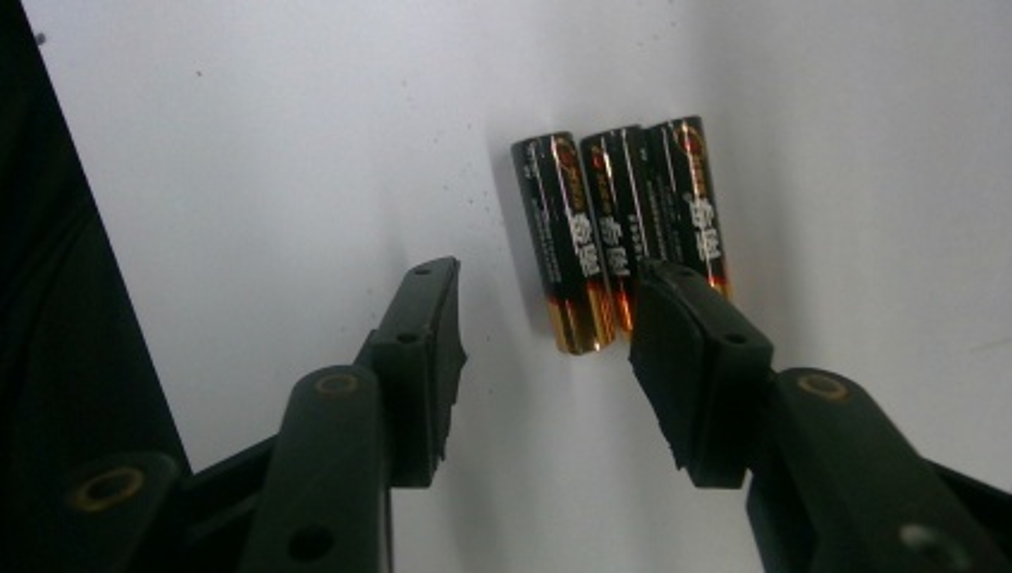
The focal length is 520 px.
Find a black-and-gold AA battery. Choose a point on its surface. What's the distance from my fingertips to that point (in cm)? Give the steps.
Where the fingertips would meet: pixel (546, 316), depth ≈ 11.2 cm
Black-and-gold AA battery: pixel (545, 161), depth ≈ 11.6 cm
Ahead = object depth − fingertip depth = 11.6 − 11.2 = 0.4 cm
Right of the fingertips ≈ 0.0 cm
Down from the fingertips ≈ -3.4 cm
Straight-line distance = √(ahead² + right² + down²) = √(0.4² + 0.0² + (-3.4)²) = 3.4 cm
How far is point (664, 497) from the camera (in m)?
0.141
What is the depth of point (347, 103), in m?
0.116
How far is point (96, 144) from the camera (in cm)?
11.1
